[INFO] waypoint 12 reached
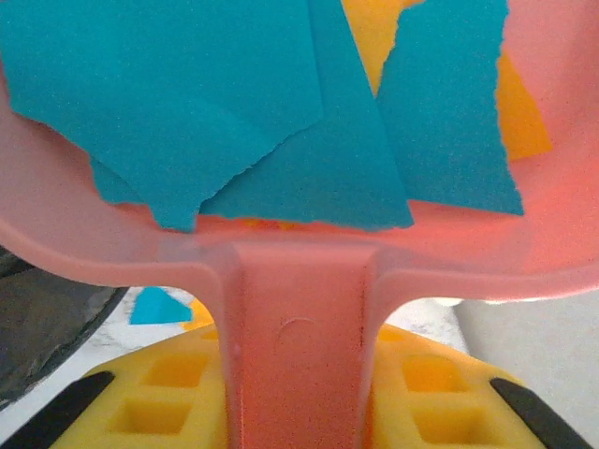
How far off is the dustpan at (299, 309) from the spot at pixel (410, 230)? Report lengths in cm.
2.9
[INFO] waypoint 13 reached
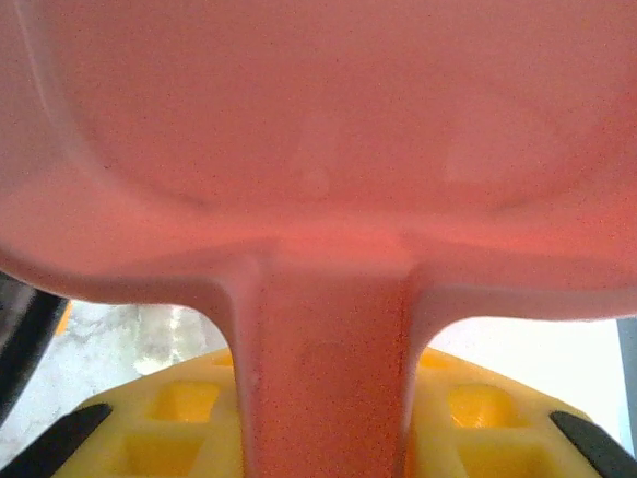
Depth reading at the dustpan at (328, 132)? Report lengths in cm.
8.3
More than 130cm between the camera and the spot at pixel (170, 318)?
nope
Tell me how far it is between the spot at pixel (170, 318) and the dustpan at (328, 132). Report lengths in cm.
75.3
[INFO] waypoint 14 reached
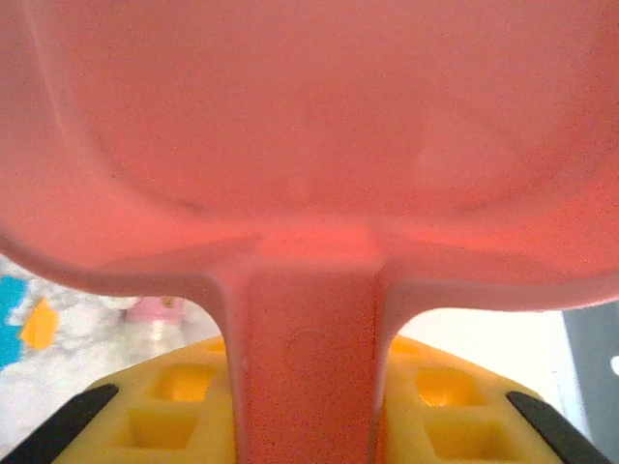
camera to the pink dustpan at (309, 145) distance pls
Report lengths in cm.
8.4
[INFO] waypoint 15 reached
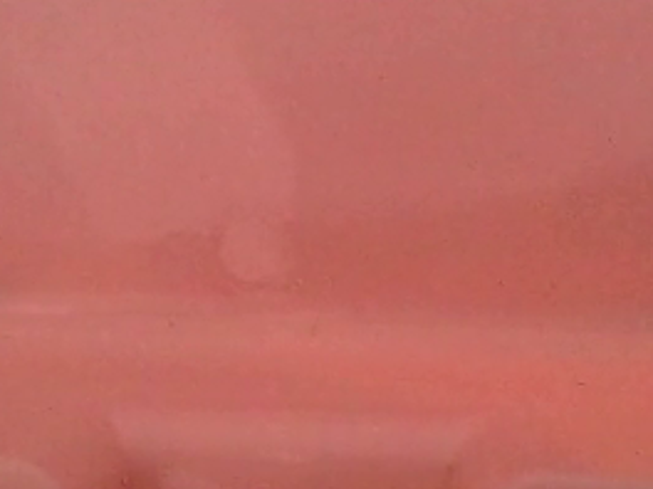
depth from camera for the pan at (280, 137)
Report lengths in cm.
8.8
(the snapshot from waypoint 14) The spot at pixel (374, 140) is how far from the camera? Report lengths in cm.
8.2
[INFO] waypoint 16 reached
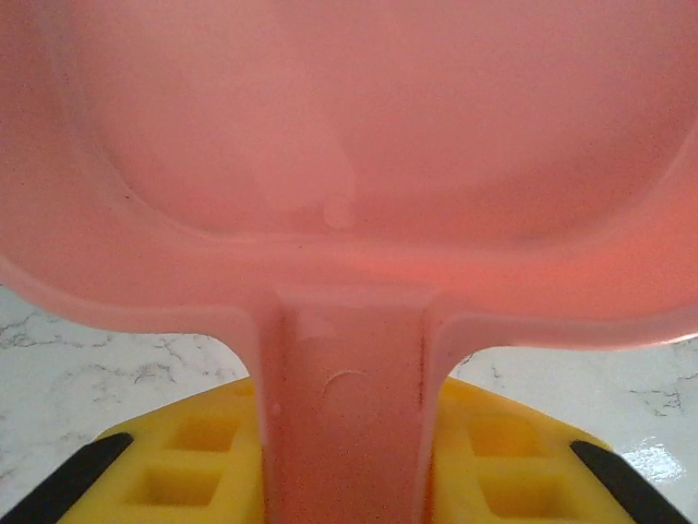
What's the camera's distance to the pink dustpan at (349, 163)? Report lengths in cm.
8.6
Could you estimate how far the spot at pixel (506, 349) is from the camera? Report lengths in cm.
24.6
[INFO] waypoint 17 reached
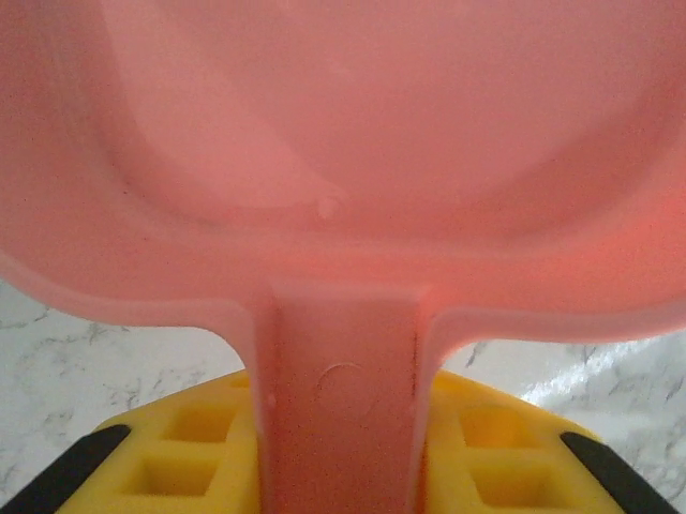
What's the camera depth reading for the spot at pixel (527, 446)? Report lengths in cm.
6.4
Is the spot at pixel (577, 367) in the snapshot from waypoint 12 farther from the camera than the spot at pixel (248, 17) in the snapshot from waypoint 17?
yep
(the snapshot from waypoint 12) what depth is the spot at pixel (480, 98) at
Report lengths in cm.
7.4
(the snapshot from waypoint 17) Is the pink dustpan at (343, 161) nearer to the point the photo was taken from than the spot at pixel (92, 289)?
nope
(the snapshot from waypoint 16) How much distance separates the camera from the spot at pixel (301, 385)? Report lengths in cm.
6.3
